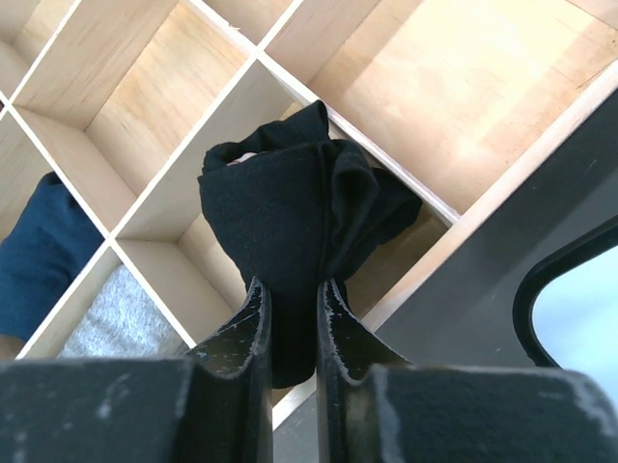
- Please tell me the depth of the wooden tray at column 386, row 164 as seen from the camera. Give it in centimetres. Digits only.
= 13.9
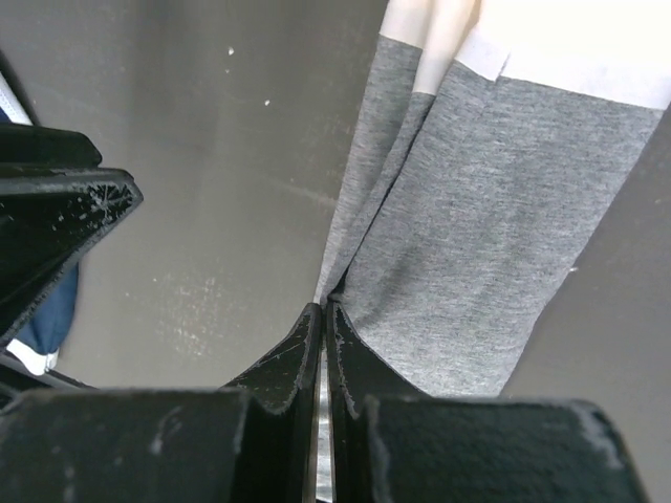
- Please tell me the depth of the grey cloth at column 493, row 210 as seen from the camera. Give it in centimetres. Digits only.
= 13.6
